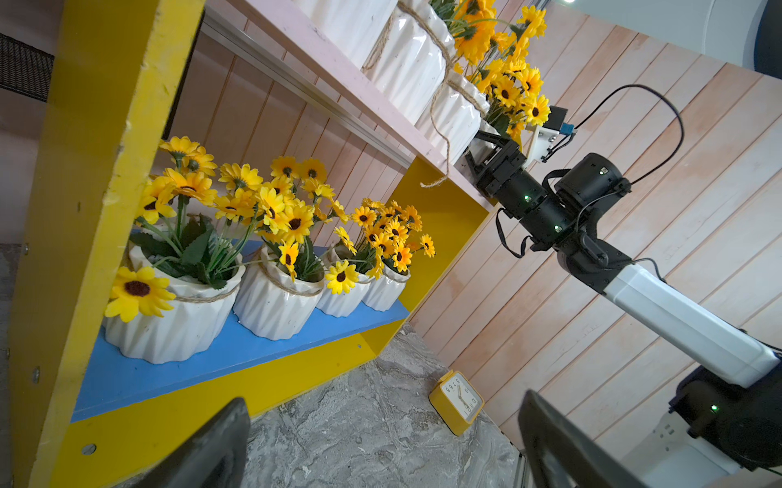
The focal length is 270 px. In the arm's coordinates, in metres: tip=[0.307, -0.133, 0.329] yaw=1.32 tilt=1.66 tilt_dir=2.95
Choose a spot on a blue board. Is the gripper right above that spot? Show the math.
Blue board: pixel (123, 382)
Spot straight below the gripper: below the picture
Error right in the picture ≈ -0.127 m
Error up in the picture ≈ 0.088 m
Picture right, in the arm's axes = (cos(yaw), sin(yaw)) = (cos(1.32), sin(1.32)) = (0.248, 0.969)
Picture up, in the arm's axes = (-sin(yaw), cos(yaw)) = (-0.969, 0.248)
Move = error right * picture right + error up * picture up = -0.127 * (0.248, 0.969) + 0.088 * (-0.969, 0.248) = (-0.117, -0.101) m
New position = tip + move = (0.307, -0.133) + (-0.117, -0.101) = (0.190, -0.234) m
Length of the move = sqrt((-0.117)^2 + (-0.101)^2) = 0.155 m
Lined up (within 0.02 m)? 0.155 >= 0.02, so no
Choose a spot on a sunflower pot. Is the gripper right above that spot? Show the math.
Sunflower pot: pixel (156, 339)
Spot straight below the gripper: below the picture
Error right in the picture ≈ -0.124 m
Error up in the picture ≈ 0.106 m
Picture right, in the arm's axes = (cos(yaw), sin(yaw)) = (cos(1.32), sin(1.32)) = (0.248, 0.969)
Picture up, in the arm's axes = (-sin(yaw), cos(yaw)) = (-0.969, 0.248)
Move = error right * picture right + error up * picture up = -0.124 * (0.248, 0.969) + 0.106 * (-0.969, 0.248) = (-0.133, -0.094) m
New position = tip + move = (0.307, -0.133) + (-0.133, -0.094) = (0.174, -0.227) m
Length of the move = sqrt((-0.133)^2 + (-0.094)^2) = 0.163 m
Lined up (within 0.02 m)? 0.163 >= 0.02, so no
